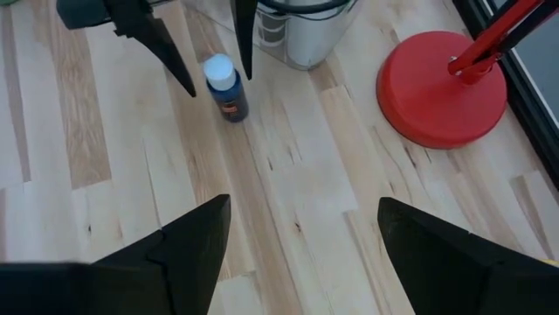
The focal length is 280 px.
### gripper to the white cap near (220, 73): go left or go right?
left

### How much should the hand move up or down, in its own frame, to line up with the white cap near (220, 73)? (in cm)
3.8 up

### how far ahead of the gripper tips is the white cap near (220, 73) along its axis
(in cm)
16.7

